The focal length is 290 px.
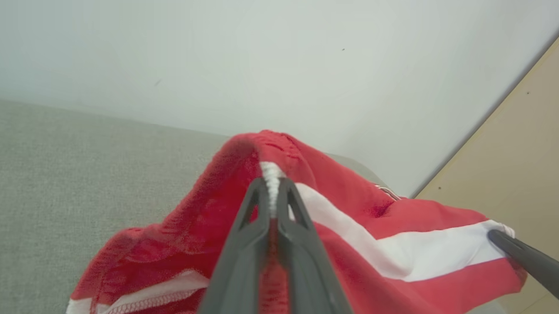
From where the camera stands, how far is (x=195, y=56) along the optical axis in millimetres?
555

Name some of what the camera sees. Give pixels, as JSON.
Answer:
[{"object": "stitched white hem", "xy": [148, 301]}]

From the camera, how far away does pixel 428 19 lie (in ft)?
2.615

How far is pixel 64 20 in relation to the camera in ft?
1.380

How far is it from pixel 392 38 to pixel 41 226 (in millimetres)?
830

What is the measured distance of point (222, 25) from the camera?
54.8 cm

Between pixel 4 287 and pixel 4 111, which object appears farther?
pixel 4 111

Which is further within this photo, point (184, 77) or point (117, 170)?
point (184, 77)

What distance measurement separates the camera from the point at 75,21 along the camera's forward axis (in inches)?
16.91

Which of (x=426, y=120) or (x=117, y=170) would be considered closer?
(x=117, y=170)

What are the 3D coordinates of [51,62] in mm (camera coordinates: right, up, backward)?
(-374, 157, -441)

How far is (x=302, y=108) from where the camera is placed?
0.765 meters

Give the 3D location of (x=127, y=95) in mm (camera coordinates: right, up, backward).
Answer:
(-292, 118, -531)

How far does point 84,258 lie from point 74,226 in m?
0.032

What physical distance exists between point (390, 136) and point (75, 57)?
0.932 metres

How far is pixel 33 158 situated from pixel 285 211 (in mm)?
277

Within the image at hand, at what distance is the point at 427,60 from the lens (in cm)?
89.3

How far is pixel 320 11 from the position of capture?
632 mm
